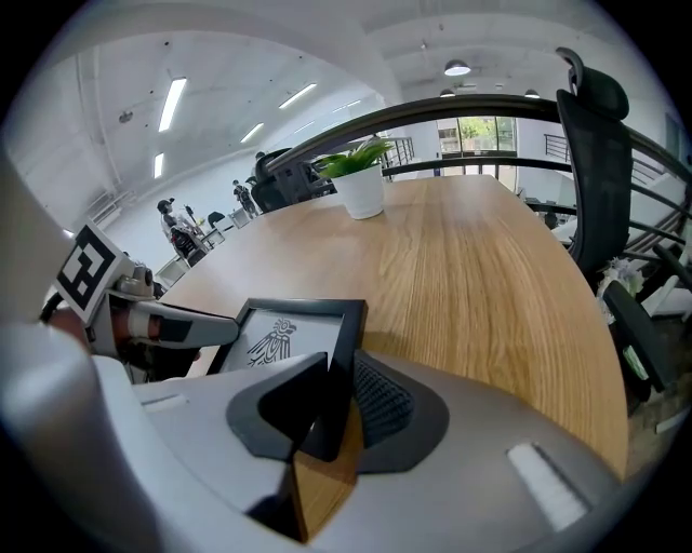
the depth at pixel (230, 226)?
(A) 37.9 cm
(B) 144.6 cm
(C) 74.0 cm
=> (B)
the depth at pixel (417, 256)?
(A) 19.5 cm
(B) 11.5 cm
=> (A)
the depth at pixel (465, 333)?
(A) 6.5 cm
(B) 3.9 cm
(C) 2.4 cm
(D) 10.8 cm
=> (D)
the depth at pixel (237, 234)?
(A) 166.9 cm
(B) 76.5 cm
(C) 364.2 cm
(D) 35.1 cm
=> (B)
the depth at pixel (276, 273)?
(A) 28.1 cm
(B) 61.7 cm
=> (A)
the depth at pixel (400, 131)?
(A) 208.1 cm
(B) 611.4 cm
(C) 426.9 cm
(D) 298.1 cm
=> (C)
